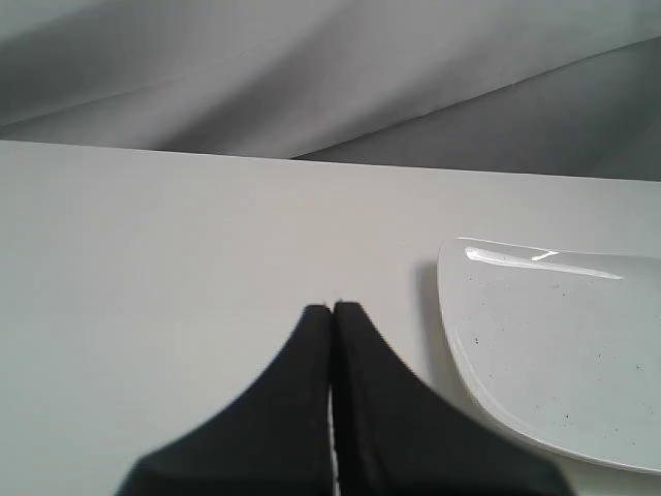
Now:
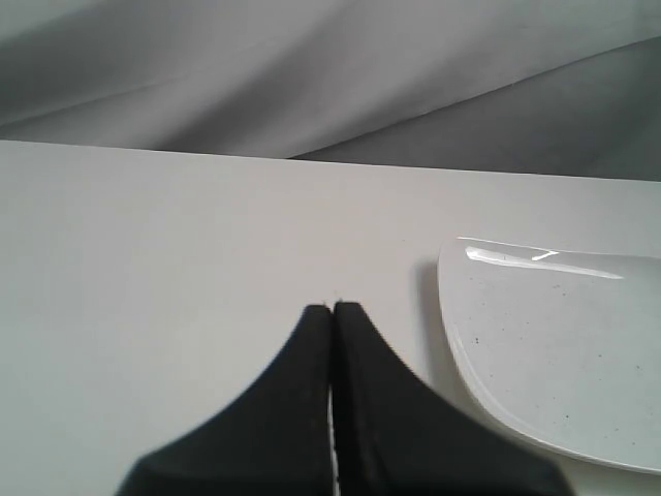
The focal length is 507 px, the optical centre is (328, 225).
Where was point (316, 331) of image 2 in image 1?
on the gripper
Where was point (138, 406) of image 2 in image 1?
[137, 406]
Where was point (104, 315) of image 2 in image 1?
[103, 315]
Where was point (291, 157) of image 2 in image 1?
[293, 157]
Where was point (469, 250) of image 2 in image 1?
[468, 250]
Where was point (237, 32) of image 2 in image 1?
[236, 33]
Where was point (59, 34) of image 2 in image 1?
[59, 35]
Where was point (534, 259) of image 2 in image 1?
[534, 260]
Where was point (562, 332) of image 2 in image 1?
[562, 332]
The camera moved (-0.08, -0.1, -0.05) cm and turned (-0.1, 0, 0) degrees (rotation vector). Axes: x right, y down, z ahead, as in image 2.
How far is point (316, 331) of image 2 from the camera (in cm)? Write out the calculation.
In image 1: it moves with the camera, so can't triangulate
Estimated depth ≈ 9.9 cm
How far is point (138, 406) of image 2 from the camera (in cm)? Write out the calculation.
In image 1: (137, 406)
Lens distortion: small
Without the rotation = (137, 406) rotated by (0.1, 0, 0) degrees = (137, 405)
Shift in x = 137 − 138 = -1 px, too small to triangulate
Estimated depth ≈ 32.5 cm
